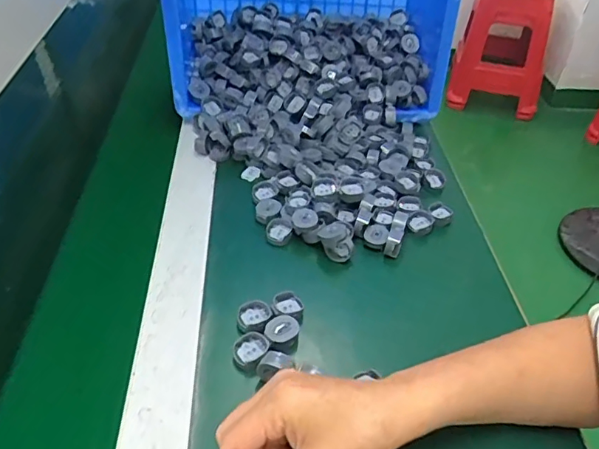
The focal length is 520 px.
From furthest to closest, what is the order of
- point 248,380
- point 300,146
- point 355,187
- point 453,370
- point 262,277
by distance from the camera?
point 300,146
point 355,187
point 262,277
point 248,380
point 453,370

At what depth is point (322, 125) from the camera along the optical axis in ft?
2.095

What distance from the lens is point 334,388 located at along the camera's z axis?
0.329m

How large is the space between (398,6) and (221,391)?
24.06 inches

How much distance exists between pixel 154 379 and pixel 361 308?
0.599 feet

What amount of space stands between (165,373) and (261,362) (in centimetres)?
7.8

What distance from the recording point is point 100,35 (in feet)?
4.879

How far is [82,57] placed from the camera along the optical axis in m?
1.429

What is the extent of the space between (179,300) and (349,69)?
392mm

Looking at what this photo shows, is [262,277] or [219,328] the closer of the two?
[219,328]

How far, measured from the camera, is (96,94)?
1.475 meters

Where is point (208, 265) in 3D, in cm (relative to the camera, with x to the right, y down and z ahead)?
(-8.5, 3.9, 50.1)

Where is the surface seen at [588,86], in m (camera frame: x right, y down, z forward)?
(1.319, -0.631, 2.291)

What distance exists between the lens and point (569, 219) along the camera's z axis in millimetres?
1644

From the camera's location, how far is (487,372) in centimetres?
35.4

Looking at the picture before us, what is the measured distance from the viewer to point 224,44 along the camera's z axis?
724mm

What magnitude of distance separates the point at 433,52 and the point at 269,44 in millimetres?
221

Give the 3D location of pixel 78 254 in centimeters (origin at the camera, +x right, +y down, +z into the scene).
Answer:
(-21.8, 3.0, 54.3)

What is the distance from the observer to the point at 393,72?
69.1cm

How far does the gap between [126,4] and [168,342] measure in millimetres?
1380

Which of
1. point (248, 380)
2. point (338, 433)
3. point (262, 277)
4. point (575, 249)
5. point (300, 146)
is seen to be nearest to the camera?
point (338, 433)

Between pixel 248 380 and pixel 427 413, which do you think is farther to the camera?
pixel 248 380
